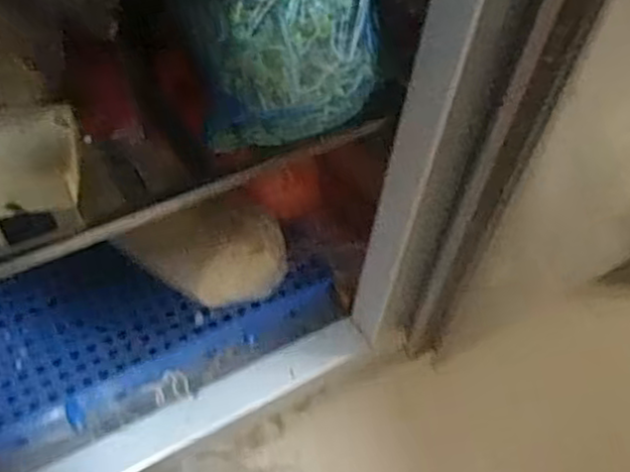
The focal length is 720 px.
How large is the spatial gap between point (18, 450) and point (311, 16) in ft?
2.063

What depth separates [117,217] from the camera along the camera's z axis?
1.883 ft

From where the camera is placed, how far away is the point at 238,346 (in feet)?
3.158

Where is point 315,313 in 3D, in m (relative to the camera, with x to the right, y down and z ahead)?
(0.000, 0.108, 0.992)

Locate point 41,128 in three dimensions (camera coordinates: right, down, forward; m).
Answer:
(-0.221, -0.087, 0.572)

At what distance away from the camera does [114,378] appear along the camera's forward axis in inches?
33.95

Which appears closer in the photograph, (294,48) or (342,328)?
(294,48)

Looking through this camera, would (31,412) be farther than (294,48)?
Yes

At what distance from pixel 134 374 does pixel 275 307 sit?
0.208 m

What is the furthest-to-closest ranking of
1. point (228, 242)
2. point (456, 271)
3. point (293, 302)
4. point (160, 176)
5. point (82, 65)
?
point (293, 302)
point (228, 242)
point (456, 271)
point (82, 65)
point (160, 176)

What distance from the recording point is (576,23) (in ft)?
1.746

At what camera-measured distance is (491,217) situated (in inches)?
28.64

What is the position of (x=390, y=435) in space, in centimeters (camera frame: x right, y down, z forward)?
(11.9, 31.5, 112.9)

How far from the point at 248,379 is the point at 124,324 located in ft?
0.562

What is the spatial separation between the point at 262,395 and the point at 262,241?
190 mm

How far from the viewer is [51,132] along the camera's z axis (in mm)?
572

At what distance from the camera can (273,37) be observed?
512 mm

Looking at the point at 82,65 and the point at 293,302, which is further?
the point at 293,302

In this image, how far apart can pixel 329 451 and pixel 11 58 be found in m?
0.745

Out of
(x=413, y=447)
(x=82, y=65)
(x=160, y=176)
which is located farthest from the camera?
(x=413, y=447)

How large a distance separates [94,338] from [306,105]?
1.619 ft

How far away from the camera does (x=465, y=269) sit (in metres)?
0.784

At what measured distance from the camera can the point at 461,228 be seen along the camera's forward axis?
0.729 metres
